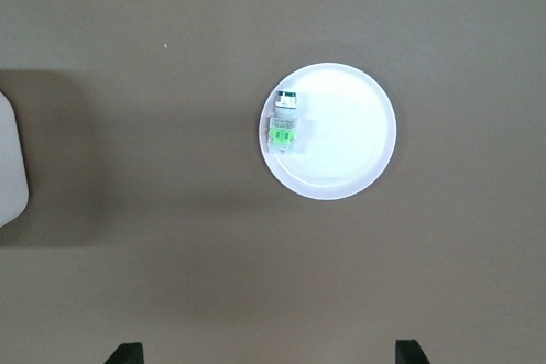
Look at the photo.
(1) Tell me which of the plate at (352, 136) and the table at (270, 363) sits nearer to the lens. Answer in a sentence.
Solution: The plate is nearer the lens.
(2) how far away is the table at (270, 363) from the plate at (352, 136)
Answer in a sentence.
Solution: They're about 15.3 in apart.
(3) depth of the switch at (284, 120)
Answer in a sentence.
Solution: The switch at (284, 120) sits about 22.2 in away.
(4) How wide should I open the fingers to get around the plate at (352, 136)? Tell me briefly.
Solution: Approximately 7.4 in.
